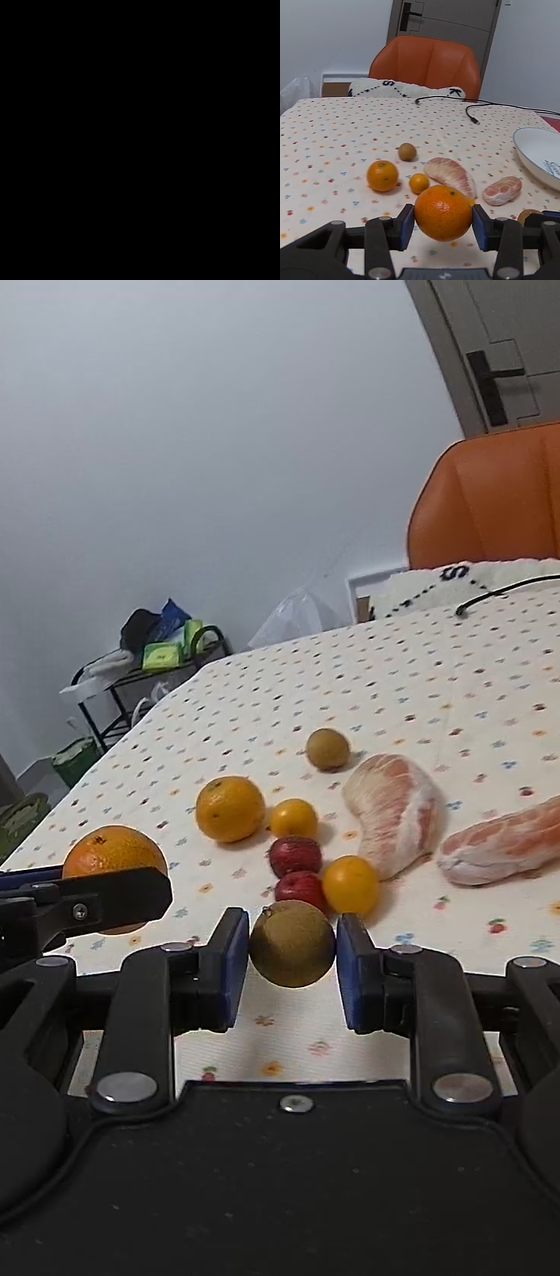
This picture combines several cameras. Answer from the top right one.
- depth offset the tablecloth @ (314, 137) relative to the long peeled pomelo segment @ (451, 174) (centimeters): 7
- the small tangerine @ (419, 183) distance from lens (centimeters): 26
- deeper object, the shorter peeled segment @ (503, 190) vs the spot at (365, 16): spot at (365, 16)
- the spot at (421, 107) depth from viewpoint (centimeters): 54
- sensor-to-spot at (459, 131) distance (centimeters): 45
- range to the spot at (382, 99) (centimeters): 55
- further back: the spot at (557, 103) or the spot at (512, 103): spot at (512, 103)
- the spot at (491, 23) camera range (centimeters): 165
